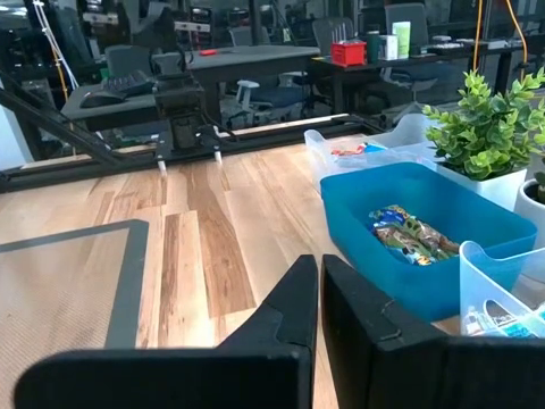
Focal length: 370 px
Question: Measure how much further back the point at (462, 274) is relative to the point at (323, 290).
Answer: 161 millimetres.

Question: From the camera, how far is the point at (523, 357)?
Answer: 34 millimetres.

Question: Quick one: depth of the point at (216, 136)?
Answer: 755 millimetres.

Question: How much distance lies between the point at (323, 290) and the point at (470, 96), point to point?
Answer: 350 millimetres.

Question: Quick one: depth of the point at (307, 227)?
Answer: 454 millimetres.

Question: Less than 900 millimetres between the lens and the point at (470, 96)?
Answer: Yes.

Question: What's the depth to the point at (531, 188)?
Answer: 334 millimetres.

